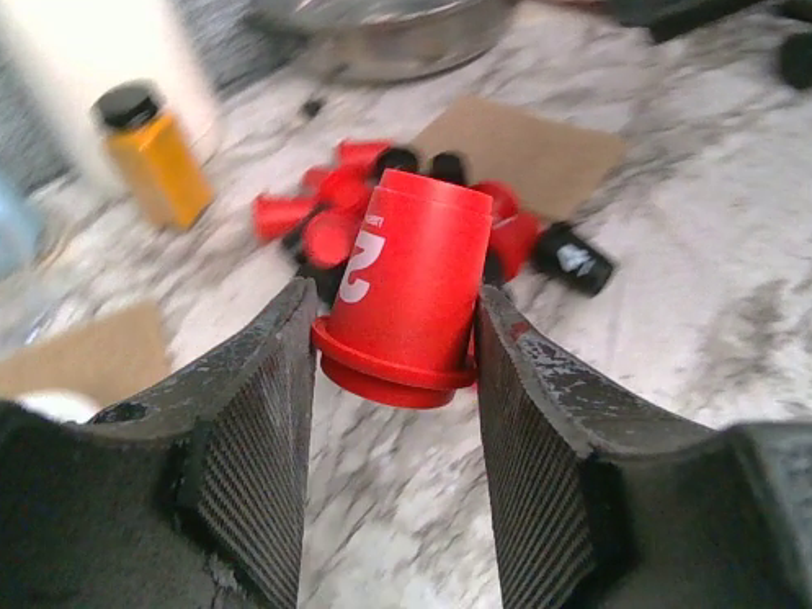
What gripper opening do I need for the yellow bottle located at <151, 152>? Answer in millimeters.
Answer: 49 millimeters
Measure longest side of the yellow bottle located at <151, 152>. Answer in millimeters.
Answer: 110 millimeters
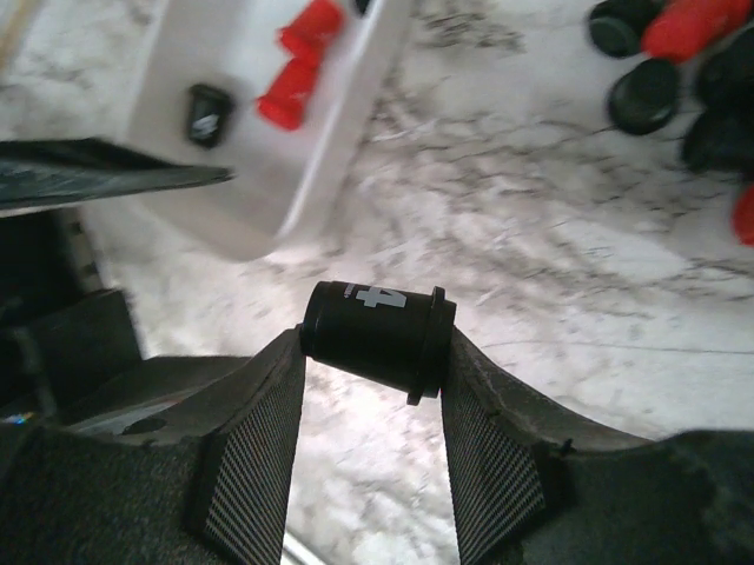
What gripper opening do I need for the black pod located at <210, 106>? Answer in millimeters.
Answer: 29 millimeters
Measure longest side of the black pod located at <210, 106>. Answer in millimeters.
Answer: 44 millimeters
